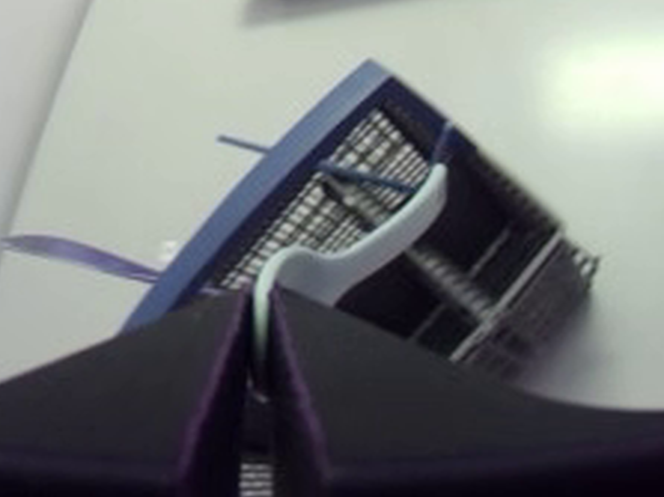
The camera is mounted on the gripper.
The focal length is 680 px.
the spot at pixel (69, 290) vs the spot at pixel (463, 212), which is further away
spot at pixel (69, 290)

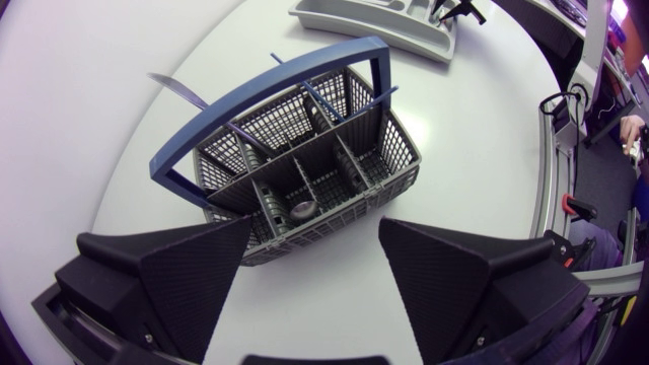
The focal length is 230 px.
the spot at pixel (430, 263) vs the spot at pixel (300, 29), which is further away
spot at pixel (300, 29)

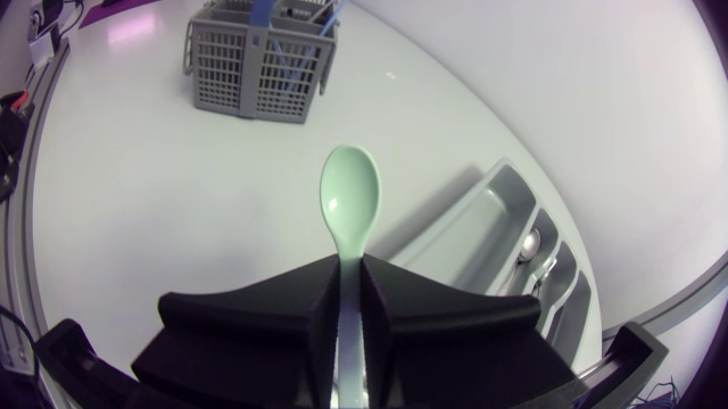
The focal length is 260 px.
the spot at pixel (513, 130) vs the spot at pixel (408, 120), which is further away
spot at pixel (513, 130)

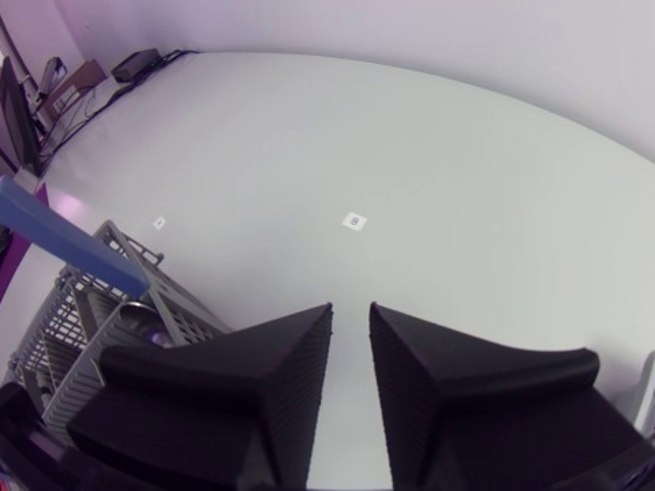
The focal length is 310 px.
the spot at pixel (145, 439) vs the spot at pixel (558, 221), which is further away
spot at pixel (558, 221)

